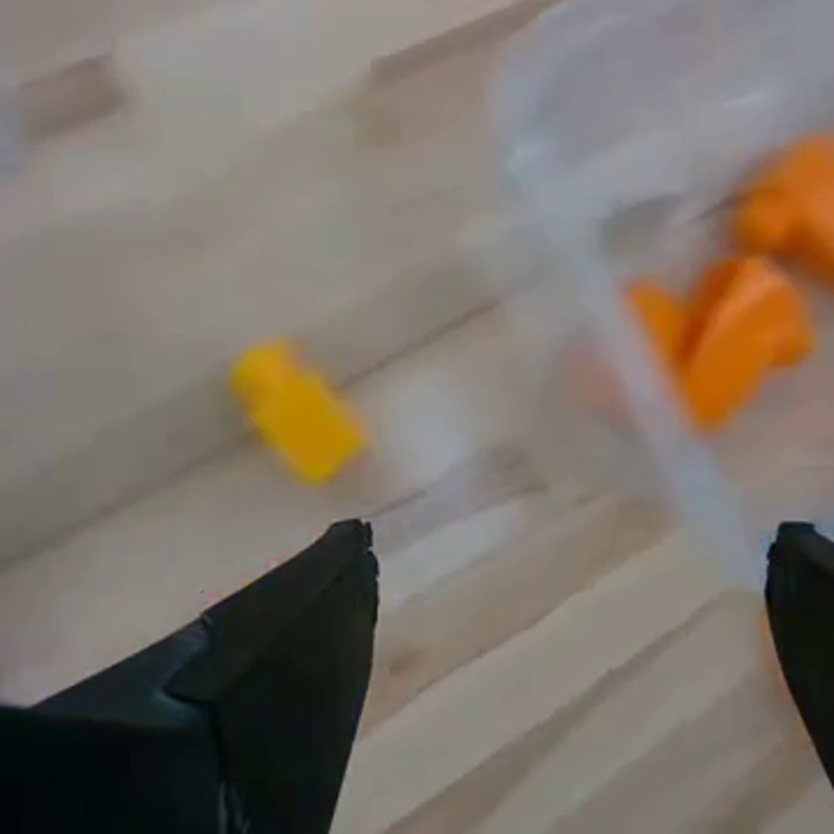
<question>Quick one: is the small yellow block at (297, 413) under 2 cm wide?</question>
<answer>no</answer>
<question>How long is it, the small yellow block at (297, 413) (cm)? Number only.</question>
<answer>6.1</answer>
